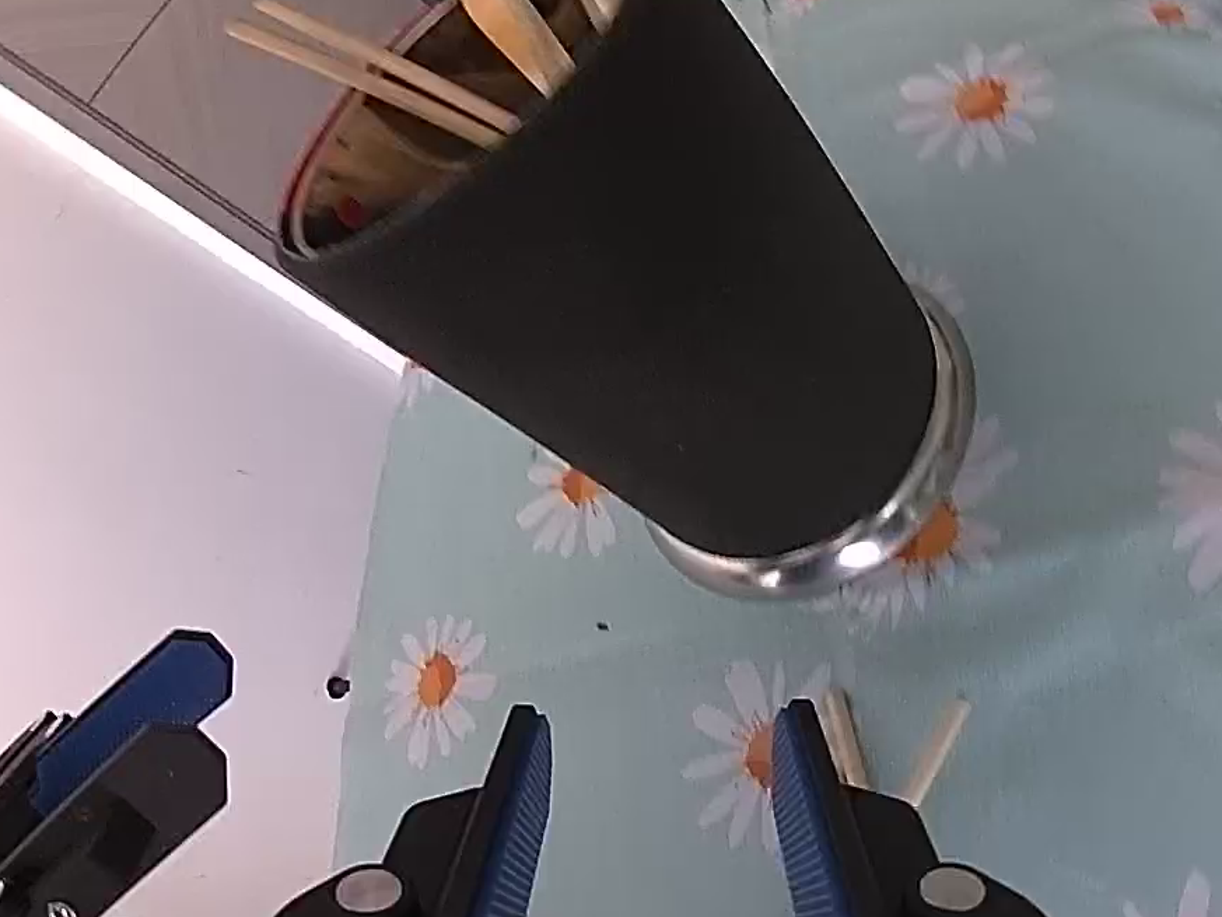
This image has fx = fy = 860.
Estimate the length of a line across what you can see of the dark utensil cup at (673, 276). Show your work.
Real size ≈ 9.3 cm
Edges: (511, 423), (819, 146)
Size in pixels = sqrt((819 - 511)^2 + (423 - 146)^2) = 414 px
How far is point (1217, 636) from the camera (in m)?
0.177
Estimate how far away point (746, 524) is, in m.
0.232
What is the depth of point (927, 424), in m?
0.236
